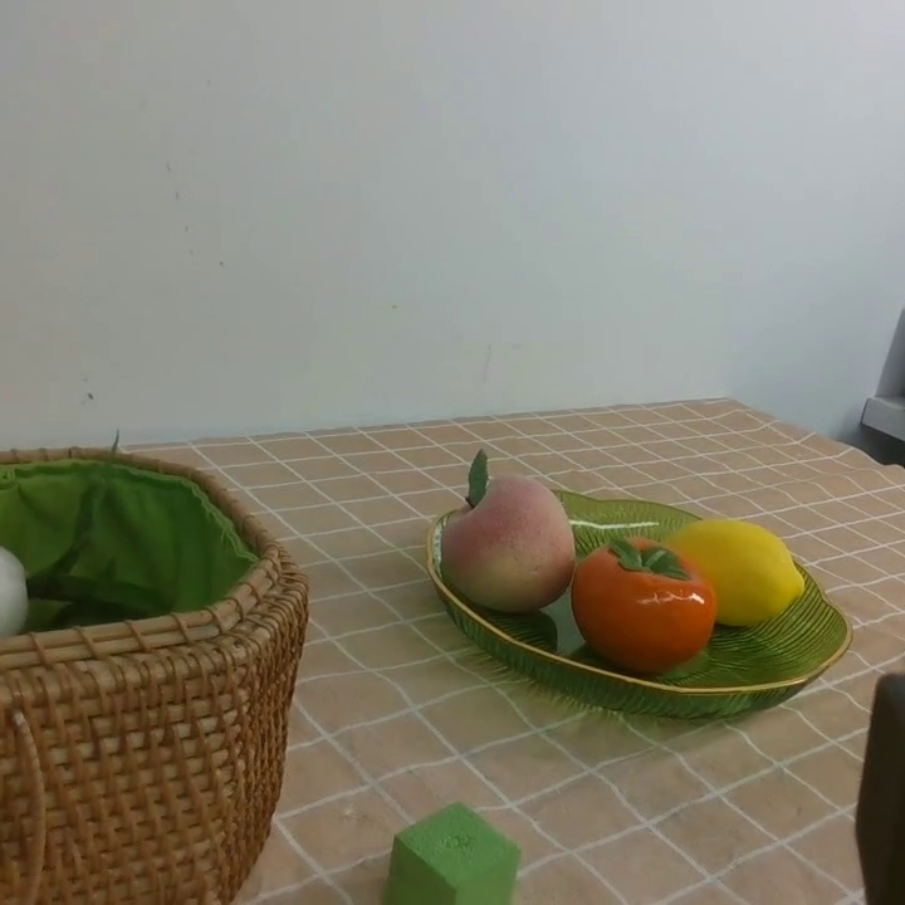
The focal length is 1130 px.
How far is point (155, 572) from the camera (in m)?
0.48
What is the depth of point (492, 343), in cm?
101.1
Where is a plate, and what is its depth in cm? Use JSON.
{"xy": [758, 661], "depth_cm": 64.7}
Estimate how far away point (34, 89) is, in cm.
70.5
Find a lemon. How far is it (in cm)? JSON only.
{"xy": [737, 551], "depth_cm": 67.9}
